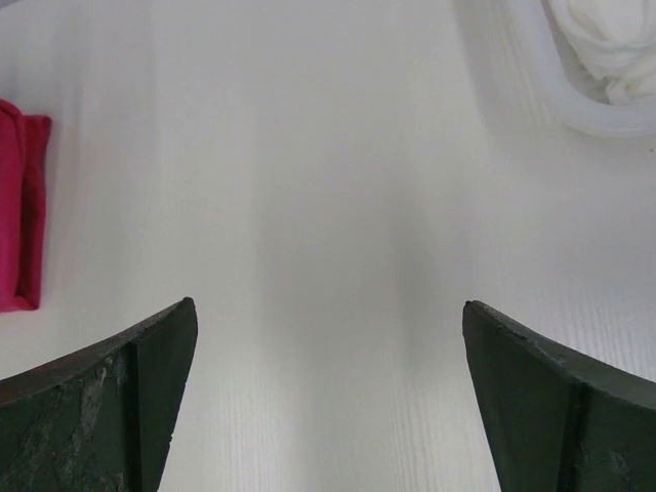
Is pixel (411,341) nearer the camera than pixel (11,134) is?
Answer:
Yes.
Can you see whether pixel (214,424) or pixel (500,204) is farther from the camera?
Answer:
pixel (214,424)
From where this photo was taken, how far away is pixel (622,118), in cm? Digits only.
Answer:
18.8
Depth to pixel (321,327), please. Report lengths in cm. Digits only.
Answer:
32.6
